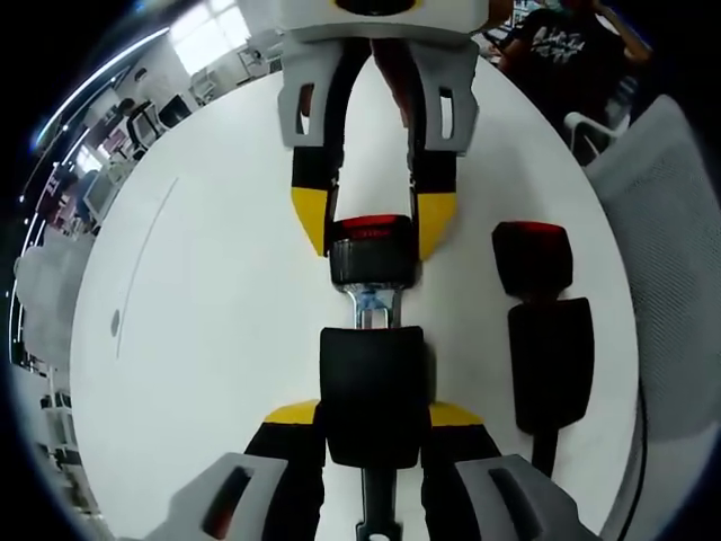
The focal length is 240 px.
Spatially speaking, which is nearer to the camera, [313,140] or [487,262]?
[313,140]

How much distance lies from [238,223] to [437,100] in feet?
0.628

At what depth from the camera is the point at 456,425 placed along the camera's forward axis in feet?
0.248

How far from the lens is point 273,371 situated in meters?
0.142

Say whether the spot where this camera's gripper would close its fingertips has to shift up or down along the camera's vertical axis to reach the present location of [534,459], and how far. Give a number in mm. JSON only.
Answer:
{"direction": "down", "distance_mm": 47}

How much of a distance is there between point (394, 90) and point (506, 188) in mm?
120

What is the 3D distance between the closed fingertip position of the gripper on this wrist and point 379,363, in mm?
27

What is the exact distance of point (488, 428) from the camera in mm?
111

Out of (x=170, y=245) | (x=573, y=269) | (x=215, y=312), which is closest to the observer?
(x=573, y=269)

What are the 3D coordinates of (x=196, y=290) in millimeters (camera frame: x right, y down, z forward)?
(-160, 3, 176)

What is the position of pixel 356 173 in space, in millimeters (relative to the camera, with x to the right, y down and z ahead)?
(-13, -98, 190)

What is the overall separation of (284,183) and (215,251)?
0.092m

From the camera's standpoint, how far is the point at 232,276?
173 mm

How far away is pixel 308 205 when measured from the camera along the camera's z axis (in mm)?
120

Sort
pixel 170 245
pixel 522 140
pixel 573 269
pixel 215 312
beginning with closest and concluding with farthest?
pixel 573 269
pixel 215 312
pixel 522 140
pixel 170 245

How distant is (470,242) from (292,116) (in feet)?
0.441

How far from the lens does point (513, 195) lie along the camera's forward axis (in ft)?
0.532

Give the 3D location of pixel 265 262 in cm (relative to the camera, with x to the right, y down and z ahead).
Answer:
(-8.2, -1.9, 17.2)

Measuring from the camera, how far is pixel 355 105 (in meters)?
0.241

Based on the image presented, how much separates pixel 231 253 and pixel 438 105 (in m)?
0.190

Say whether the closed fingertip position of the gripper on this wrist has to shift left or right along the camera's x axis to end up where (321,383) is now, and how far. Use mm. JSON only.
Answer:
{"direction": "left", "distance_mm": 27}

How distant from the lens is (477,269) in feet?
0.478

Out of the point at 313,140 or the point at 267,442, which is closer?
the point at 267,442

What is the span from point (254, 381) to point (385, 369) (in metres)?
0.099

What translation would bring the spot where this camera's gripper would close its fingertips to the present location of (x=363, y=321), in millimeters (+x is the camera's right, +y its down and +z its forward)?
(-8, -39, 20)

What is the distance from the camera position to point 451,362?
129mm

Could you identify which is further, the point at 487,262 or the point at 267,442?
the point at 487,262
